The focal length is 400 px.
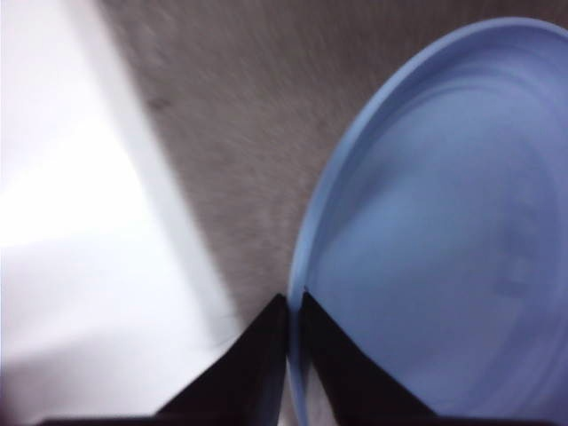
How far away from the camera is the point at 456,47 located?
6.08 inches

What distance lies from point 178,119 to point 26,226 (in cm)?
9.2

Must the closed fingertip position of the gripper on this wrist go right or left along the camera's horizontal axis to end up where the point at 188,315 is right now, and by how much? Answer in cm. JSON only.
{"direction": "left", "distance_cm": 5.4}

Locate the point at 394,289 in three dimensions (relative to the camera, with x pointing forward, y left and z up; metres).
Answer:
(0.164, -0.042, -0.032)

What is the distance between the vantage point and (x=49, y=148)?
197 mm

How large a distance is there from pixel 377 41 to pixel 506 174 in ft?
0.294

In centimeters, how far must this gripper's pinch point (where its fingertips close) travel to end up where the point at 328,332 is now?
2.9

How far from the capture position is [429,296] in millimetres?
171

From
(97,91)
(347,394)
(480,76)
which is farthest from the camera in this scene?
(97,91)

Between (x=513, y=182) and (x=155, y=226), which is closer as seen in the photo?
(x=513, y=182)

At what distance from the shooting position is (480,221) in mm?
175

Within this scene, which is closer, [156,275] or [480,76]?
[480,76]

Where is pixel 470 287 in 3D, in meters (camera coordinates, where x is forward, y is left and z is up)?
(0.177, -0.079, -0.034)

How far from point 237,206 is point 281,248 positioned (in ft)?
0.104

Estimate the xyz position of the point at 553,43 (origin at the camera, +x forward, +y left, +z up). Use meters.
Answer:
(0.164, -0.108, 0.069)

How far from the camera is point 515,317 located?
0.187 m

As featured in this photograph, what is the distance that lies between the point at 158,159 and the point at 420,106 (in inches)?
4.95

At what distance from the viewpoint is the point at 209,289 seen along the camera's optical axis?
20.5 centimetres

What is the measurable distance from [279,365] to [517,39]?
15.4 cm

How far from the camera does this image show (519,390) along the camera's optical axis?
186 mm

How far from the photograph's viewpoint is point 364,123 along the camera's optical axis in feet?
0.489

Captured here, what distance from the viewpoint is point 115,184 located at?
7.88 inches

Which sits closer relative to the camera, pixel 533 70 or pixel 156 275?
pixel 533 70

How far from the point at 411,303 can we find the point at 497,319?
0.159 feet

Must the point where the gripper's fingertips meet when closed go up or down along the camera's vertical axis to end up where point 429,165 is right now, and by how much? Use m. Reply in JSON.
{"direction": "up", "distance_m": 0.049}

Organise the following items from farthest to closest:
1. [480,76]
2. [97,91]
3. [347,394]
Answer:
1. [97,91]
2. [480,76]
3. [347,394]

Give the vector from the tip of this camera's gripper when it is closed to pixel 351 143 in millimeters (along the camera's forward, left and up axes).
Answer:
(25, -21, 55)
